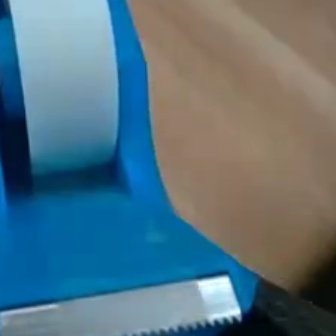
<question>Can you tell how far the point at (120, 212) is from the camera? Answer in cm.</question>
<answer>9.0 centimetres</answer>
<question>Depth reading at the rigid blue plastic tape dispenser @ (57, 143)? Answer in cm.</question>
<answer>9.7 centimetres</answer>
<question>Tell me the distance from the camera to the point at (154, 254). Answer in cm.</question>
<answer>7.4 centimetres</answer>
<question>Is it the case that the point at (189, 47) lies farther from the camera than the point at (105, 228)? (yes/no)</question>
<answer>Yes</answer>
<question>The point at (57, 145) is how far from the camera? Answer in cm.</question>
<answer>9.7 centimetres</answer>
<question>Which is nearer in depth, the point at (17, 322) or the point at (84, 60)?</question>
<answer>The point at (17, 322)</answer>
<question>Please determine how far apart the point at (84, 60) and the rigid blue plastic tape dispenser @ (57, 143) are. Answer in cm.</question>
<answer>1.7 centimetres</answer>
